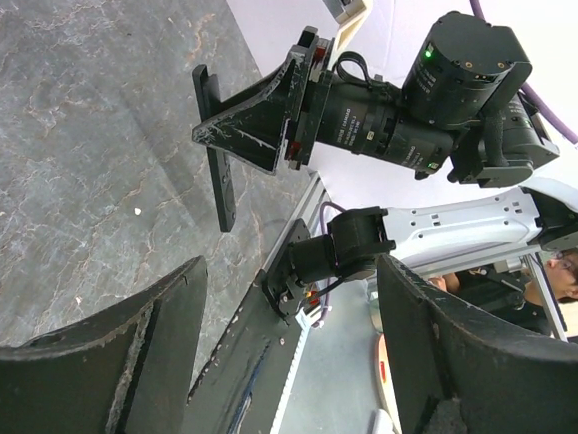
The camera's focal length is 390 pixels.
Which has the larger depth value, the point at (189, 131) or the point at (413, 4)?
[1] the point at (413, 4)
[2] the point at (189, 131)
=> 1
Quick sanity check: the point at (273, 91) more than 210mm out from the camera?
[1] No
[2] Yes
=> 2
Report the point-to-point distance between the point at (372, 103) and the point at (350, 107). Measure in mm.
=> 17mm.
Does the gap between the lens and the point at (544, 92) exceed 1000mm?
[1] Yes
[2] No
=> 2
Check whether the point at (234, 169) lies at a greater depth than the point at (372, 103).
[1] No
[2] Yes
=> 2
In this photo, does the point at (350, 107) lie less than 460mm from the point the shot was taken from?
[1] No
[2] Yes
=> 2
